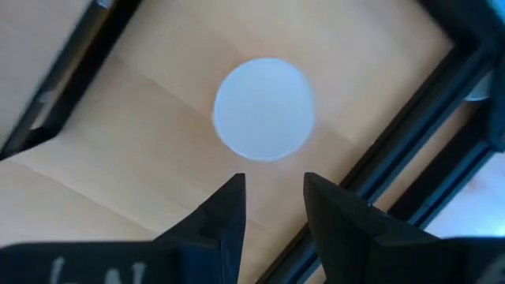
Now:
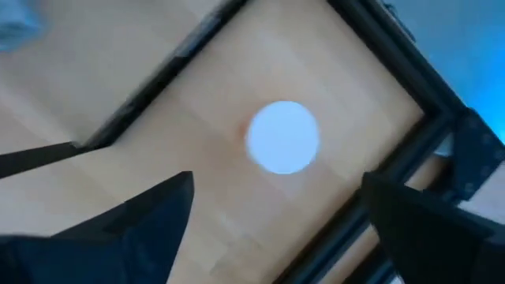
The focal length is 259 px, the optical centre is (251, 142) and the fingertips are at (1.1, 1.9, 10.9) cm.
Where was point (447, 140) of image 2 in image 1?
[484, 80]
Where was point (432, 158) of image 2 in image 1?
[463, 106]
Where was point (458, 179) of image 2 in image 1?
[493, 128]
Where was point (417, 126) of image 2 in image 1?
[444, 64]
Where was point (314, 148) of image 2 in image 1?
[309, 120]
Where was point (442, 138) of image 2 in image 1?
[477, 79]
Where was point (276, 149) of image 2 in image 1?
[254, 133]
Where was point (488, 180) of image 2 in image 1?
out of view
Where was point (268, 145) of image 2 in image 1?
[242, 129]
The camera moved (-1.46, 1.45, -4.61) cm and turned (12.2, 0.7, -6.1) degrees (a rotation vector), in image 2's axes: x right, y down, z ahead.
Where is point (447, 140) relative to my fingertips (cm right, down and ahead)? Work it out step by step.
Same point in image 1: (484, 80)
Lens distortion: small
With the camera's turn undone = (484, 80) rotated by (-12.2, -0.7, 6.1) degrees = (477, 161)
Shift in x = 477 - 447 = 30 px
Pixels from centre = 477 - 251 = 226 px
Depth = (focal length * move right - pixels from centre * move ahead) / shift = (259 * (-1.46) - 226 * (-4.61)) / 30 = (-378.14 - (-1041.86)) / 30 = 663.72 / 30 = 22.1 cm
Right of the camera: about 17.0 cm
Down from the camera: about -0.2 cm
From the fingertips = (right, down, depth) - fingertips = (17.0, -0.2, 22.1) - (1.1, 1.9, 10.9) = (15.9, -2.1, 11.2) cm
Between the fingers? no
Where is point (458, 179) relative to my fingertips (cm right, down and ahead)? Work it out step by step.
Same point in image 1: (493, 128)
Lens distortion: small
With the camera's turn undone = (493, 128) rotated by (-12.2, -0.7, 6.1) degrees = (490, 209)
Shift in x = 490 - 458 = 32 px
Pixels from centre = 490 - 251 = 239 px
Depth = (focal length * move right - pixels from centre * move ahead) / shift = (259 * (-1.46) - 239 * (-4.61)) / 32 = (-378.14 - (-1101.79)) / 32 = 723.65 / 32 = 22.6 cm
Right of the camera: about 18.3 cm
Down from the camera: about 3.3 cm
From the fingertips = (right, down, depth) - fingertips = (18.3, 3.3, 22.6) - (1.1, 1.9, 10.9) = (17.2, 1.4, 11.7) cm
Between the fingers? no
